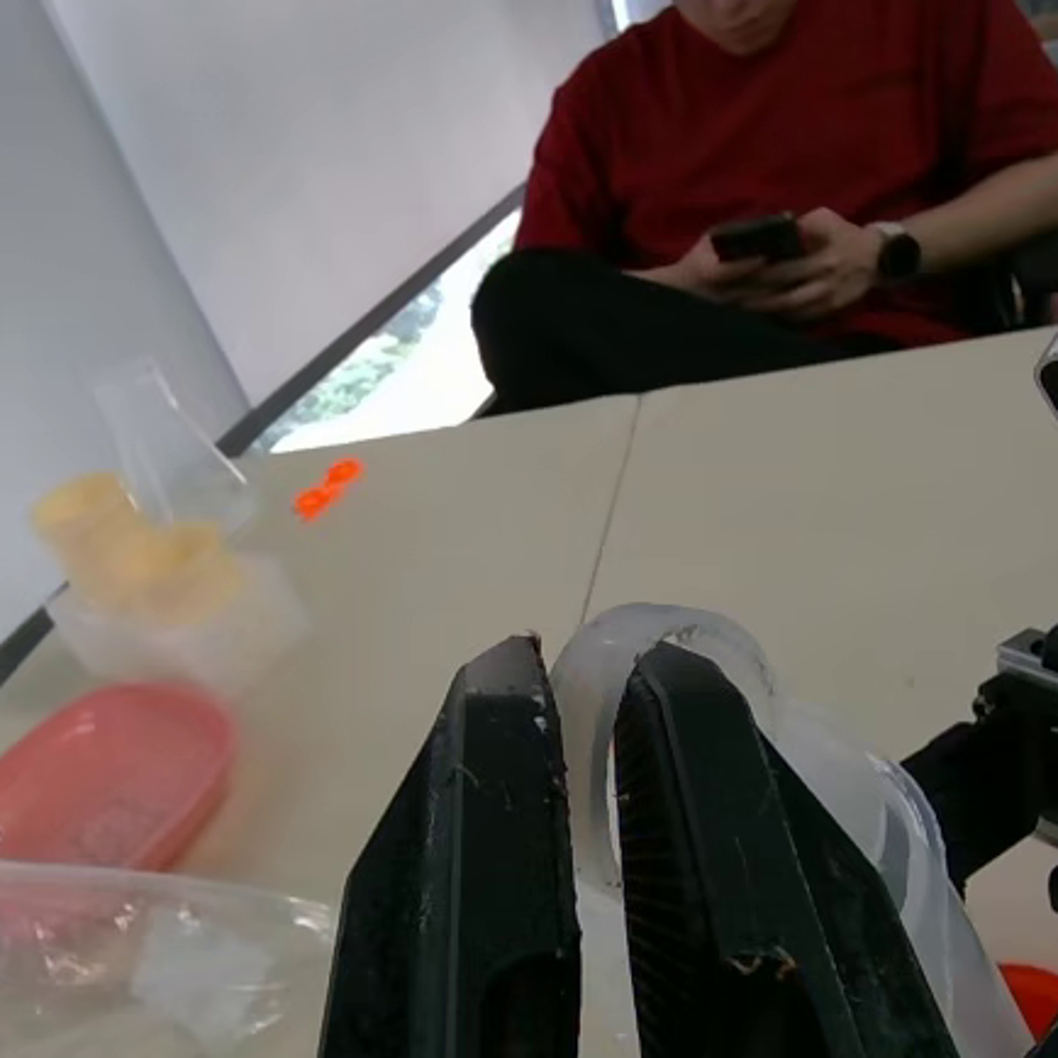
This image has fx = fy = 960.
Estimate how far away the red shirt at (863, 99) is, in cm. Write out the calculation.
True size ≈ 53.1 cm
Opposite edges: (537, 161), (1049, 65)
Size in pixels = √((1049 - 537)² + (161 - 65)²) = 521 px
Depth = focal length × true size / size in pixels = 960 × 53.1 / 521 = 97.8 cm
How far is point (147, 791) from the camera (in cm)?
44.6
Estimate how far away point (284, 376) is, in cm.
107.8
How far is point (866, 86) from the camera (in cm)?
95.4
